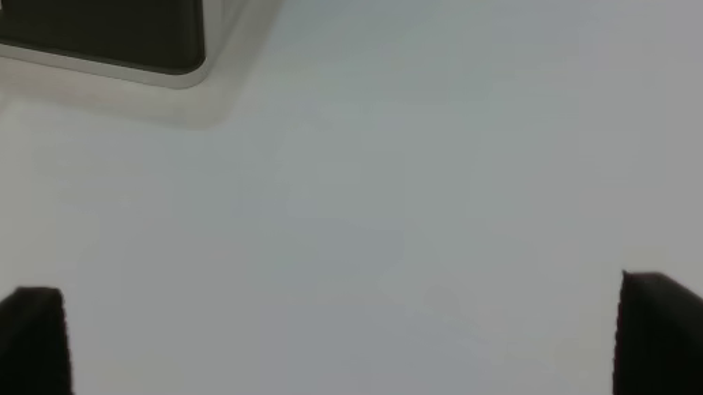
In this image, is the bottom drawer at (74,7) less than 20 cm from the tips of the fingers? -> no
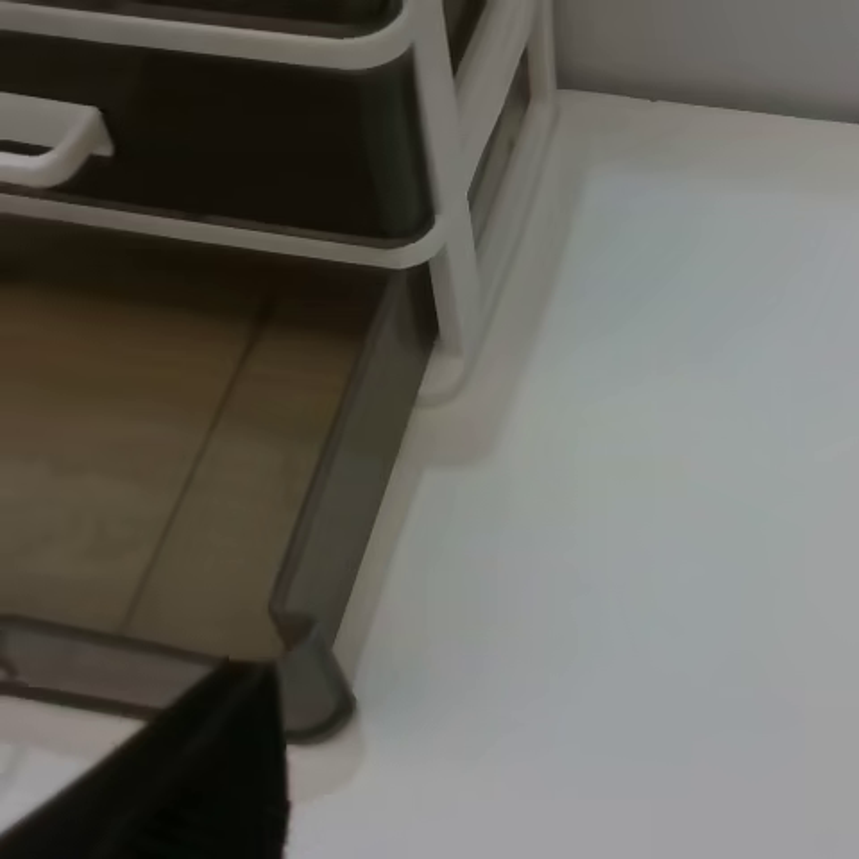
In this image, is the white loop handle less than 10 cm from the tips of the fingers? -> no
